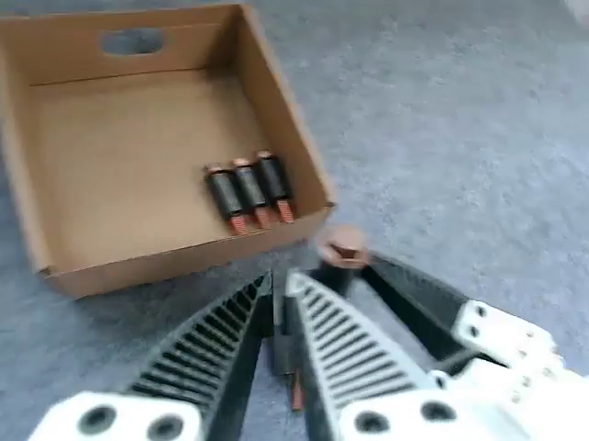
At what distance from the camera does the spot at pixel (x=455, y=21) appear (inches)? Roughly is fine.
20in.

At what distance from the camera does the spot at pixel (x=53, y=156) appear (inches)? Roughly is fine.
12in.

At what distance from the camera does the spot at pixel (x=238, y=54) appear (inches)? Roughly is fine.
14in.

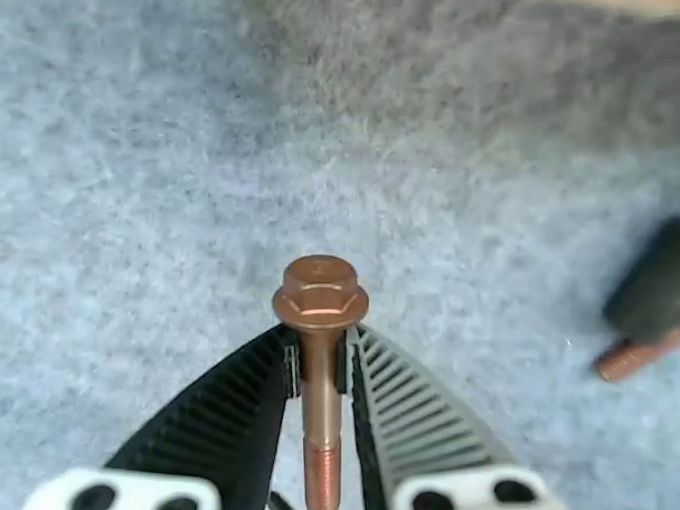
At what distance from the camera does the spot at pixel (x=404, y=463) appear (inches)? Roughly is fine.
3in.

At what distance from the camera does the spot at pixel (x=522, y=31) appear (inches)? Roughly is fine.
4in.

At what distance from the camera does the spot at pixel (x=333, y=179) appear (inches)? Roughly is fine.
5in.

